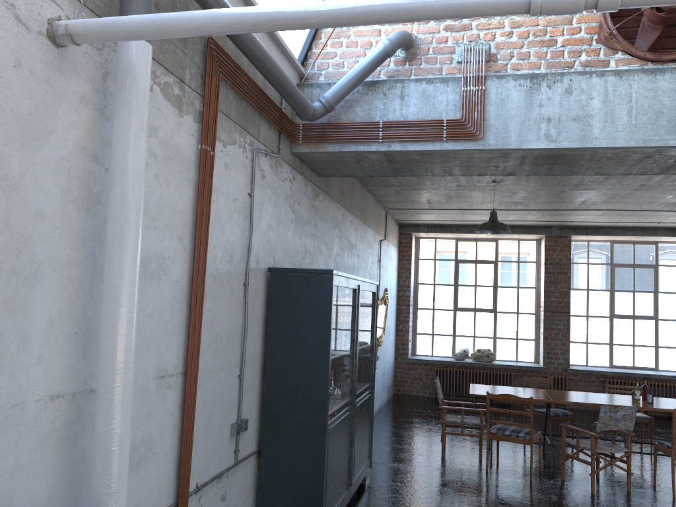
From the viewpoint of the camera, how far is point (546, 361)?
12691mm

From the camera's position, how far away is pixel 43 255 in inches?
94.7

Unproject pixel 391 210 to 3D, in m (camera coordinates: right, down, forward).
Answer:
(1.06, -0.86, 11.63)

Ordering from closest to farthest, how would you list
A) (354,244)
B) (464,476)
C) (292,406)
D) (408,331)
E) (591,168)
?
1. (292,406)
2. (591,168)
3. (464,476)
4. (354,244)
5. (408,331)

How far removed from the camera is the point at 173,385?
11.4ft

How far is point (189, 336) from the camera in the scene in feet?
11.7

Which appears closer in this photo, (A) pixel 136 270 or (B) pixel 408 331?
(A) pixel 136 270

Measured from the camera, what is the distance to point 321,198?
668cm

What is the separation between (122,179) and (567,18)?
4340 mm

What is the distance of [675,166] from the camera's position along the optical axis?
5451mm

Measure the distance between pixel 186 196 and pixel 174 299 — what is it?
0.63 m

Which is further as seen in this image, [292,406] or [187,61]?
[292,406]

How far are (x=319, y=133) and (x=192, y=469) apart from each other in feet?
10.2

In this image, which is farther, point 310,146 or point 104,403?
point 310,146

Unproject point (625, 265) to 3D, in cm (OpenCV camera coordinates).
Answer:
(649, 28, 1321)

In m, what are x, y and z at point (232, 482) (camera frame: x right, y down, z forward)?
(-0.79, 1.72, 4.38)

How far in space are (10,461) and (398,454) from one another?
6381mm

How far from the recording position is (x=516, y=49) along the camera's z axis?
207 inches

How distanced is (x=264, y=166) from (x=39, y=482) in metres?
3.04

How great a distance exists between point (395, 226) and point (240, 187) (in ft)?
28.6

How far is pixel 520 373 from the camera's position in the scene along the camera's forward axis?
12670mm

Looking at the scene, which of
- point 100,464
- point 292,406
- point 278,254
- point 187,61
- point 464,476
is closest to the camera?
point 100,464

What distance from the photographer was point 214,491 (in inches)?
161
